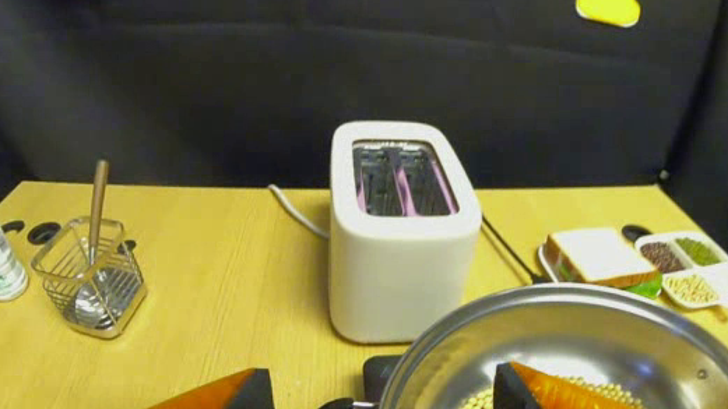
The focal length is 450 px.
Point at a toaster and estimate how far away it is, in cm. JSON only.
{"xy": [401, 189], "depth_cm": 39.8}
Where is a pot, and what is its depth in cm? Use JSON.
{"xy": [587, 332], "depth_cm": 29.2}
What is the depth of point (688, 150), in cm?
85.2
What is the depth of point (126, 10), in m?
0.57
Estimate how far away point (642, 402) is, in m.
0.25
